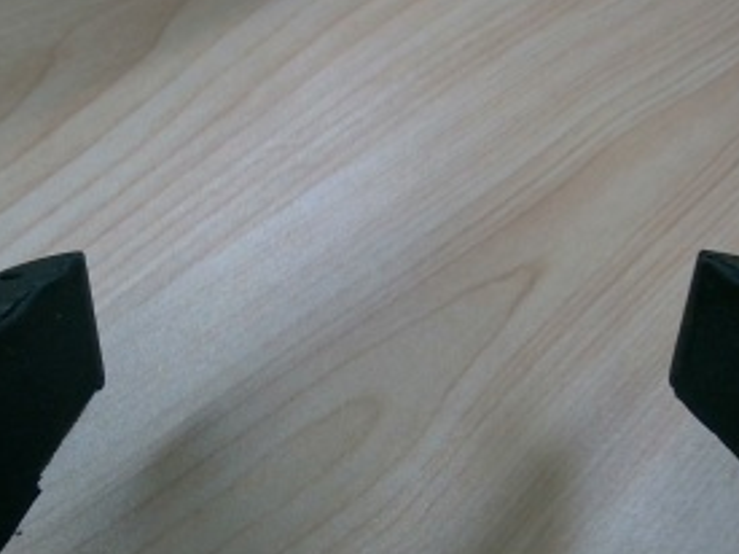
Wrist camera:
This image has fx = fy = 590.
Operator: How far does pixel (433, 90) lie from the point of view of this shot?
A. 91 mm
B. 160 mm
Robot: B
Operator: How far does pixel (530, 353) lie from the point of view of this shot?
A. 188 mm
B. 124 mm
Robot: B
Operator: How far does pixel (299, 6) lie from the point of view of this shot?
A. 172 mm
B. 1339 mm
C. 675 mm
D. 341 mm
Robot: A
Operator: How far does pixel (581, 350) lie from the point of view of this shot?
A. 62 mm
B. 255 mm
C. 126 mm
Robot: C
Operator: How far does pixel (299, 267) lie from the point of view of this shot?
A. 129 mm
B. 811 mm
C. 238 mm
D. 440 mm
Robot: A
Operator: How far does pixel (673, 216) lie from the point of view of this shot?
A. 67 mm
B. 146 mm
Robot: B
